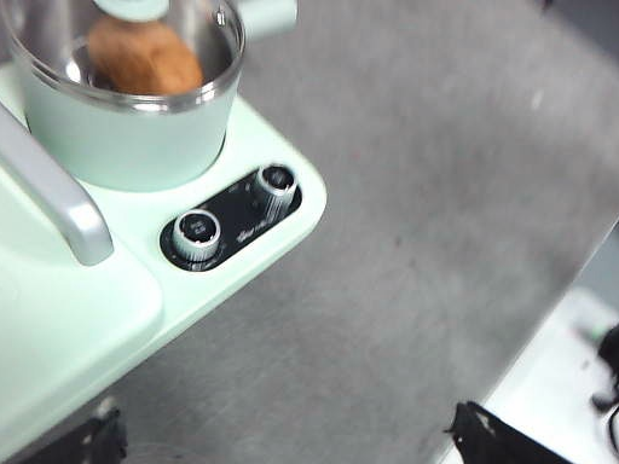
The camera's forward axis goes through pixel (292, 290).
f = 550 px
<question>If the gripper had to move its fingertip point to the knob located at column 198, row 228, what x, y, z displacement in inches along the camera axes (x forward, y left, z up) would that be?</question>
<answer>(10.7, 2.7, 2.9)</answer>
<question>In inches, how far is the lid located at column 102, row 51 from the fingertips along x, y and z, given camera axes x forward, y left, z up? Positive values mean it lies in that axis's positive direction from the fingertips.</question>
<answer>(10.5, 5.3, 7.8)</answer>
